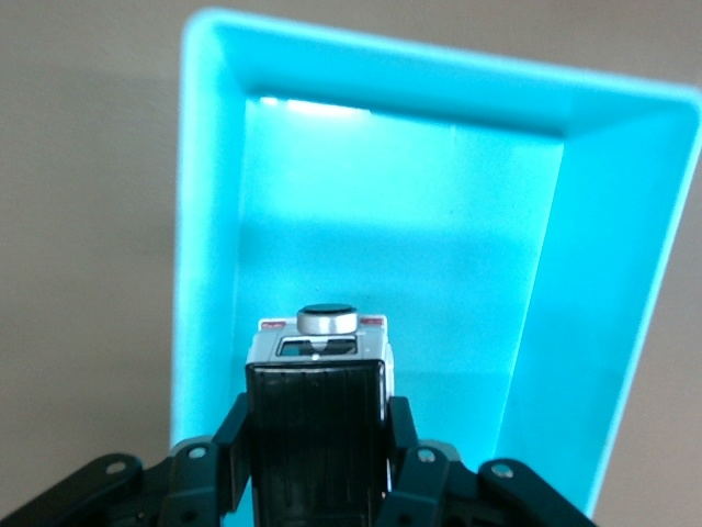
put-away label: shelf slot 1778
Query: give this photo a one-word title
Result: dropoff
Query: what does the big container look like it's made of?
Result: it looks like it's made of smooth plastic.
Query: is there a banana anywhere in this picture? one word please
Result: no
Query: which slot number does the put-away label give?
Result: slot 1778
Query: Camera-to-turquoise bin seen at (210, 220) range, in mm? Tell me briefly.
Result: Estimated at 219 mm.
